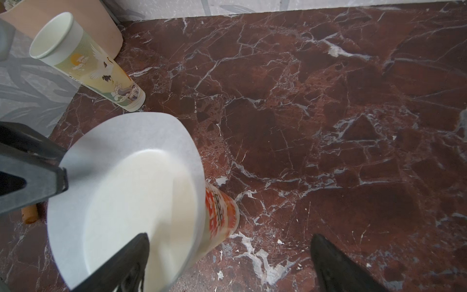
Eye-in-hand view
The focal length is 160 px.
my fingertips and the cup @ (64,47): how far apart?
Approximately 352 millimeters.
